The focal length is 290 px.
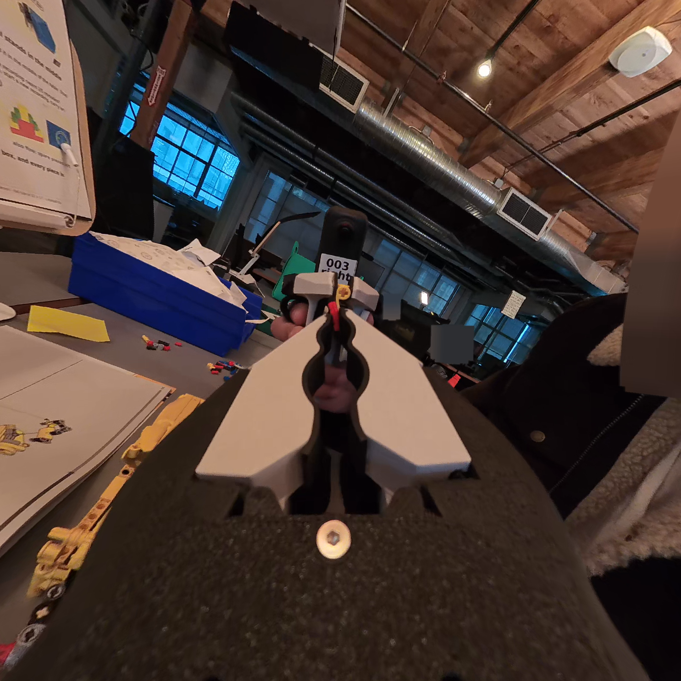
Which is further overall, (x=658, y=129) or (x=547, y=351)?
(x=658, y=129)

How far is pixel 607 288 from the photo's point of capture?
3951 mm

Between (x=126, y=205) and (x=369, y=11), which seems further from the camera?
(x=369, y=11)

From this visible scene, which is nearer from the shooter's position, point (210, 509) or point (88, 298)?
point (210, 509)

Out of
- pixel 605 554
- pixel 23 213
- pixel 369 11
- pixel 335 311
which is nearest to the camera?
pixel 335 311

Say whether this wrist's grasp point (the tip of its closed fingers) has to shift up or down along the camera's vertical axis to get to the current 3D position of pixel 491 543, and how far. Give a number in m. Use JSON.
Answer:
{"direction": "down", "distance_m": 0.050}

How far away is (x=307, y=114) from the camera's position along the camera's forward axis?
4.505 metres

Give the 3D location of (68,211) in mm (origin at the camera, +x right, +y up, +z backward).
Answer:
(-319, 152, -336)

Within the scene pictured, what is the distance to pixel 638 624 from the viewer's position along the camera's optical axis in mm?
205

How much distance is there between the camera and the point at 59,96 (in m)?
0.319

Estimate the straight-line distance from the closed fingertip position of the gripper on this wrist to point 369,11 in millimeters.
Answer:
4221

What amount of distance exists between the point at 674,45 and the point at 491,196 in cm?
164.2

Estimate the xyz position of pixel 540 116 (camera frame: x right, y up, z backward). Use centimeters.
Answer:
(179.7, 202.1, -257.4)

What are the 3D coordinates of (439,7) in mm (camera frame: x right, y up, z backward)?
(743, 2493, -2142)

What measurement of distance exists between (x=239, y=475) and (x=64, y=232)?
1.454 ft

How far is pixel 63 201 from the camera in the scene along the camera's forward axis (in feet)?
1.081

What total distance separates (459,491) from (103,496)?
0.810ft

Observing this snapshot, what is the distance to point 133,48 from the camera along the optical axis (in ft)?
1.757

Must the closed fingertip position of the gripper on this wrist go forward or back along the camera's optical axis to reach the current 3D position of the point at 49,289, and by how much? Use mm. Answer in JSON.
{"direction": "forward", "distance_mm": 291}

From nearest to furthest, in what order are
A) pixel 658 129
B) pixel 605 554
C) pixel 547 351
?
pixel 605 554
pixel 547 351
pixel 658 129

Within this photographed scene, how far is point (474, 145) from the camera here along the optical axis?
3574mm

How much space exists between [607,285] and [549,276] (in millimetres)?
997

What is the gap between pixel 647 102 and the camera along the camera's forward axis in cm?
238.8

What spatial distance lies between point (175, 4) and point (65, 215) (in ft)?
16.144

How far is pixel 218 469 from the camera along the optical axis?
65 mm

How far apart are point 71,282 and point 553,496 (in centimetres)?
71.9

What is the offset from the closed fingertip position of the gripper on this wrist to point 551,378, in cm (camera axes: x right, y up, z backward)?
(24.6, -5.8, -18.1)
